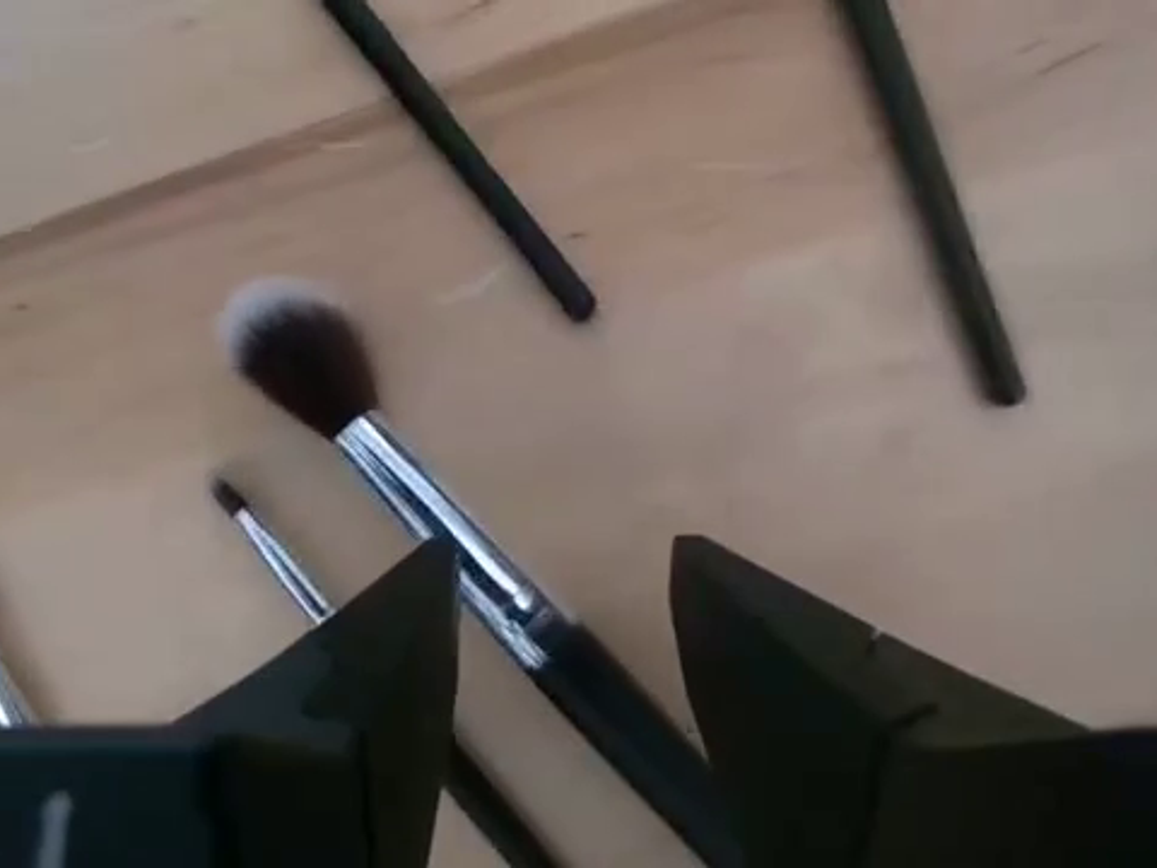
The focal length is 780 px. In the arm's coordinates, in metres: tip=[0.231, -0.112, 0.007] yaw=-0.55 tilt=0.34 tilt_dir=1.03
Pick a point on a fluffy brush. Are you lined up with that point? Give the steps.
Fluffy brush: pixel (423, 493)
Spot straight below the gripper: (565, 561)
Gap right in the image: about -0.022 m
Gap up in the image: about 0.011 m
Image right, in the arm's axes = (cos(yaw), sin(yaw)) = (cos(-0.55), sin(-0.55)) = (0.853, -0.523)
Image up, in the arm's axes = (-sin(yaw), cos(yaw)) = (0.523, 0.853)
Move = gap right * image right + gap up * image up = -0.022 * (0.853, -0.523) + 0.011 * (0.523, 0.853) = (-0.013, 0.021) m
Target = tip + move = (0.231, -0.112) + (-0.013, 0.021) = (0.218, -0.091) m
Length of the move = sqrt((-0.013)^2 + 0.021^2) = 0.025 m
Lined up (within 0.02 m)? 0.025 >= 0.02, so no
